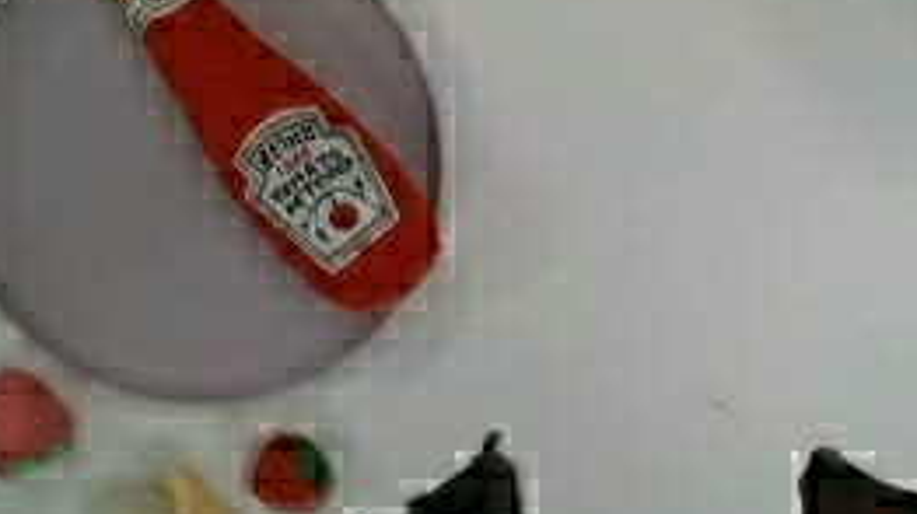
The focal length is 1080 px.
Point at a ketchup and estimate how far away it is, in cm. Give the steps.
Position in the image: (285, 155)
Edge pixels: (215, 162), (304, 73)
Apparent span = sqrt((304 - 215)^2 + (162 - 73)^2) = 126 px
Real span: about 5.9 cm
Depth = focal length * real span / apparent span = 1080 * 5.9 / 126 = 50.6 cm
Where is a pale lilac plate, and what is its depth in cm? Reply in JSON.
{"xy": [82, 243], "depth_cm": 55.5}
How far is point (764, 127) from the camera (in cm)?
55.9
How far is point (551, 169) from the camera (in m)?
0.552
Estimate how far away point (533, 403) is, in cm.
55.2
